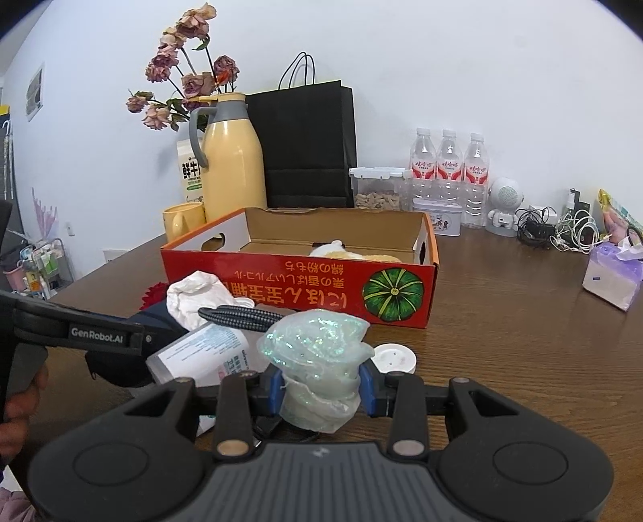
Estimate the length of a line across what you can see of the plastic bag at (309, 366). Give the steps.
Actual size ≈ 5.7 cm
Edges: (293, 424), (326, 310)
Size in the image = √((326 − 293)² + (424 − 310)²) = 119 px
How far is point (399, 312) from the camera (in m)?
0.291
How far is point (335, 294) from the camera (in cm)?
30.1
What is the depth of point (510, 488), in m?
0.038
